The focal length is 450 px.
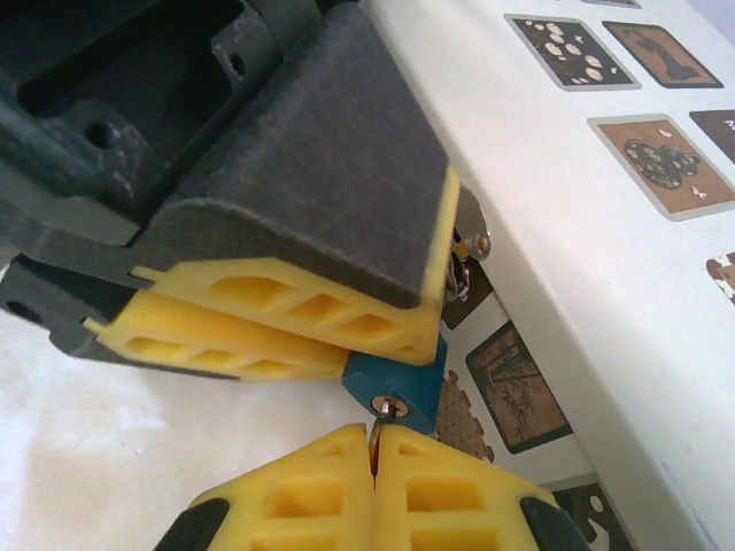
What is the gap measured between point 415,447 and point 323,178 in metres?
0.051

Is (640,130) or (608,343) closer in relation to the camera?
(608,343)

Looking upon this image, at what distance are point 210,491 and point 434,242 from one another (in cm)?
5.0

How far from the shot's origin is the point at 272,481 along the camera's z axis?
0.070m

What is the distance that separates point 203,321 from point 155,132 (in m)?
0.039

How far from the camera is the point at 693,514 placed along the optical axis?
0.266 feet

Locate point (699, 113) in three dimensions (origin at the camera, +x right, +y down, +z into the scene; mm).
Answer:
(111, -56, 150)

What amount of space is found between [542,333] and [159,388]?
11.3cm

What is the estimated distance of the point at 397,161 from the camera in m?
0.070

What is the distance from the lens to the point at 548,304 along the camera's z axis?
0.095m

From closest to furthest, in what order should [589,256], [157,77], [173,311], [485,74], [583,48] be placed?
[157,77]
[173,311]
[589,256]
[485,74]
[583,48]

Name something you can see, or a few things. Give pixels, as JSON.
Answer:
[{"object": "key", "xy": [376, 427]}]

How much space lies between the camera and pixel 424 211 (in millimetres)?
71

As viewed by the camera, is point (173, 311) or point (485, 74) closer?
point (173, 311)

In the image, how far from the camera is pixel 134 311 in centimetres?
7.4

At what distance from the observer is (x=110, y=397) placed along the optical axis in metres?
0.134

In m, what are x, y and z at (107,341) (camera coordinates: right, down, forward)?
(-0.045, 0.011, 0.078)

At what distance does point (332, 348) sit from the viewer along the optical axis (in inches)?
3.92
